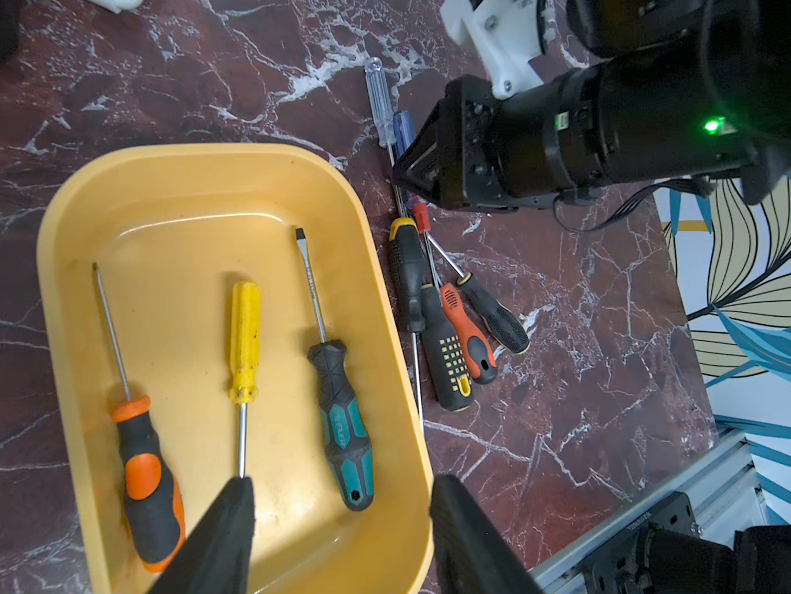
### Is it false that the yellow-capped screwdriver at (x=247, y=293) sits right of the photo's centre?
yes

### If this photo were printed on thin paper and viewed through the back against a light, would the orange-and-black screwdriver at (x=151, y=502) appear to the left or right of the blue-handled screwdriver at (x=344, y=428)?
right

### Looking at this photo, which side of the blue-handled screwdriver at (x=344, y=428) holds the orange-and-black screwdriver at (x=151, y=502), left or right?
left

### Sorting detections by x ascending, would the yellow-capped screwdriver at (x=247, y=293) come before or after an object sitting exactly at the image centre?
before

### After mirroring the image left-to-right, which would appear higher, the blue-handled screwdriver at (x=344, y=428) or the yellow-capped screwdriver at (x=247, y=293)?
the yellow-capped screwdriver

